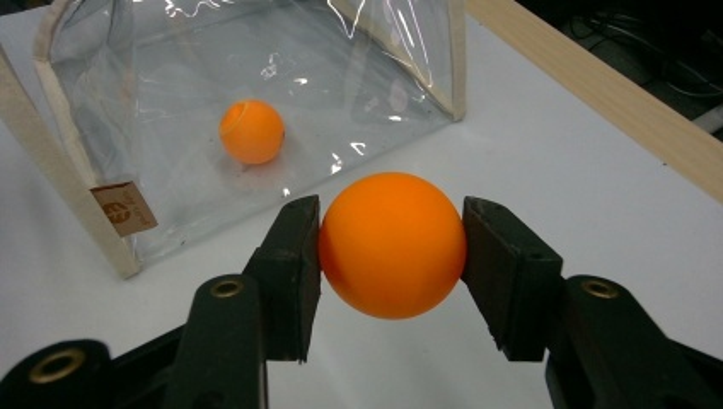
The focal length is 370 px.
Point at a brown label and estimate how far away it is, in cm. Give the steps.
Location: (118, 198)
Endpoints: (108, 216), (142, 196)
Apparent size = √((142 - 108)² + (216 - 196)²) = 39 px
Physical size ≈ 1.9 cm
Distance = focal length · physical size / apparent size = 370 · 1.9 / 39 = 18.0 cm
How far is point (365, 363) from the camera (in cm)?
18.8
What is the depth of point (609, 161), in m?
0.272
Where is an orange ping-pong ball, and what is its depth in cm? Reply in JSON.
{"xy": [393, 242], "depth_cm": 7.3}
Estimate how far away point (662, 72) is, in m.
1.367
